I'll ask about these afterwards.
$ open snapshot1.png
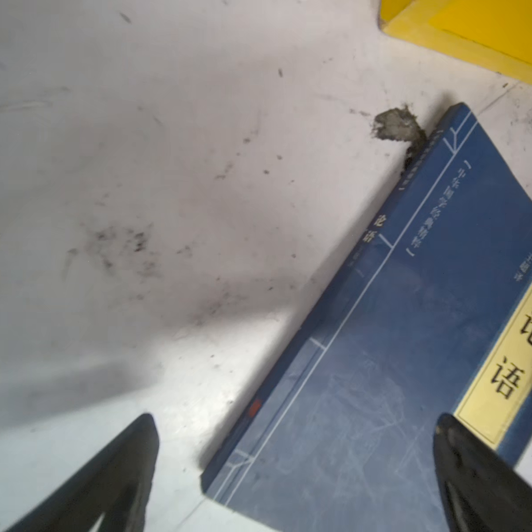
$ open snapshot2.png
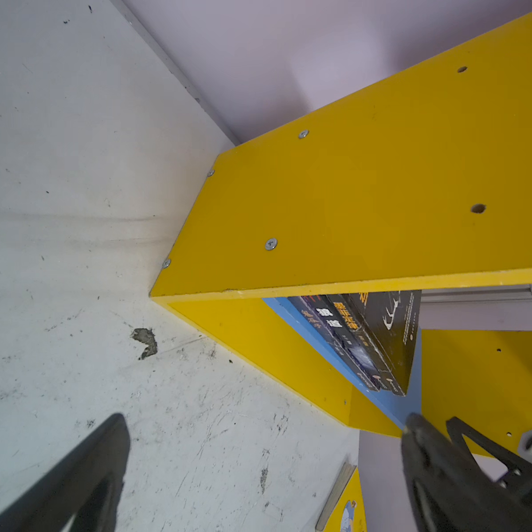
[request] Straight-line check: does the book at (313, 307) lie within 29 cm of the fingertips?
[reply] yes
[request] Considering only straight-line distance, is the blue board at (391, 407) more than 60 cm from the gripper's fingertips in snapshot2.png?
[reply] no
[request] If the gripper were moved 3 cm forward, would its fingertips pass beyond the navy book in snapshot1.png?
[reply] no
